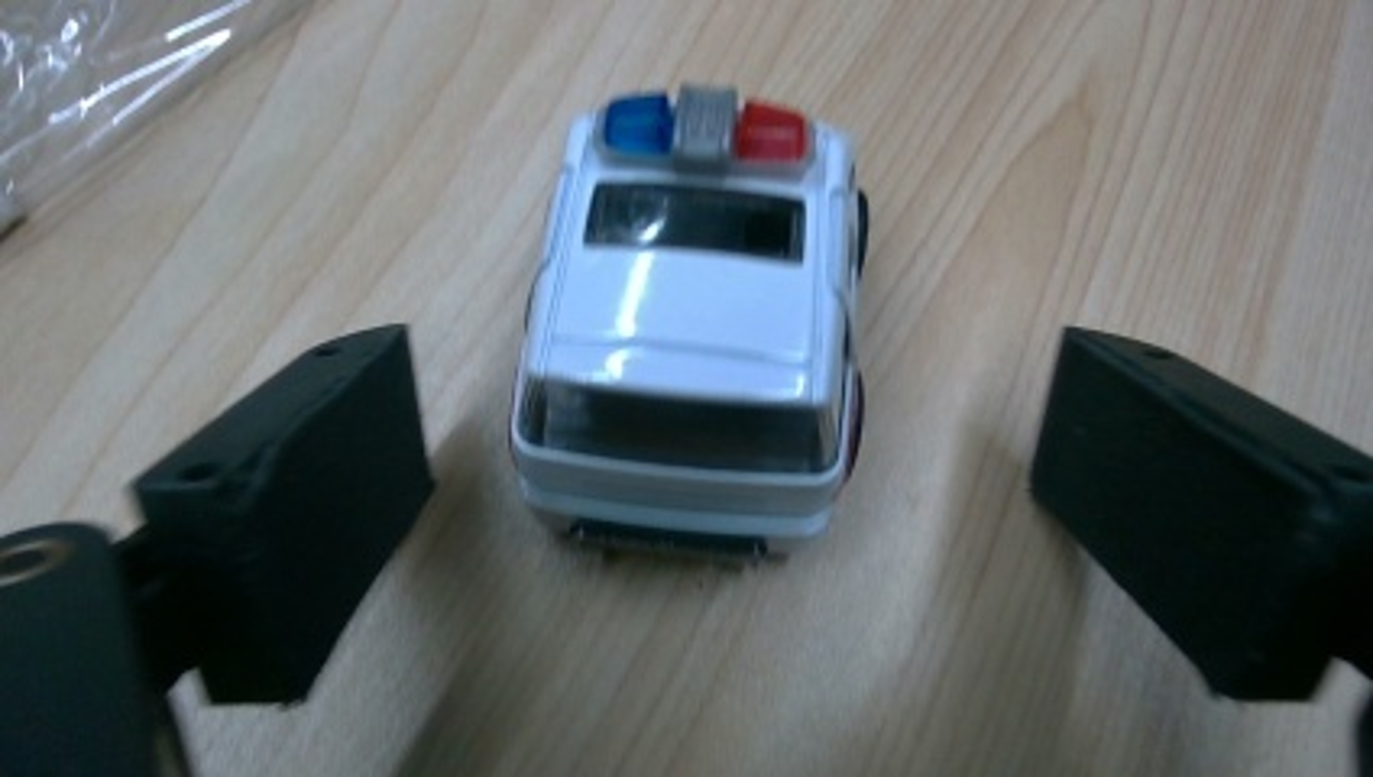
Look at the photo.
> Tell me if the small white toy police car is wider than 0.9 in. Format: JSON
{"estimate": true}
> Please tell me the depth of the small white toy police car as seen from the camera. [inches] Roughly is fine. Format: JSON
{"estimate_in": 3}
